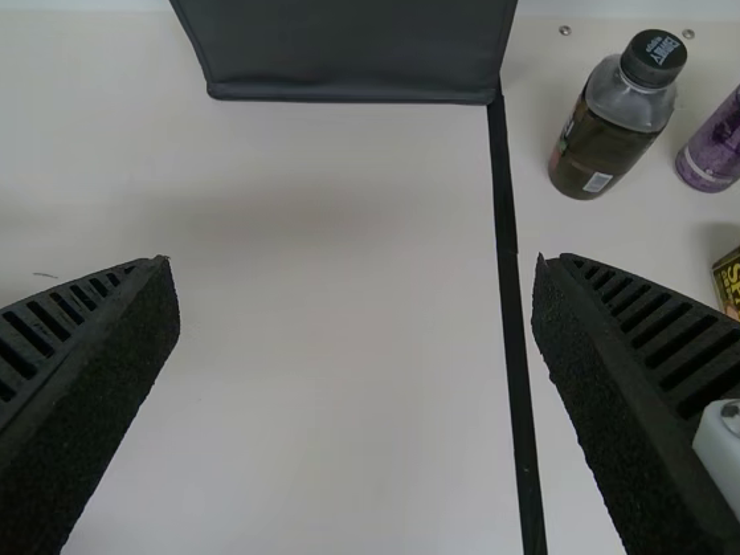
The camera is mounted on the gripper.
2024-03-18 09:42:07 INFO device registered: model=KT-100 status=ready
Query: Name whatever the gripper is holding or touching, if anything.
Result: Nothing; the jaws are empty.
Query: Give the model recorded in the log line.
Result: KT-100
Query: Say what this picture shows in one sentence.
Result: A black two-jawed gripper is open above a white surface, with a few items along the right side and a dark panel at the top.
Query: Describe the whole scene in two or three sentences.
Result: Two black, ridged gripper jaws reach in from the left and right over a mostly bare white surface. A black strip runs down the surface from a dark panel at the top. To the right of the strip are a bottle with a dark cap, a purple cylindrical container and part of a black and yellow package.
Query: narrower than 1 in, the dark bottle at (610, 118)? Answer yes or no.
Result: No
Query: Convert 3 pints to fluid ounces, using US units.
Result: Three US pints equal 48 US fluid ounces.
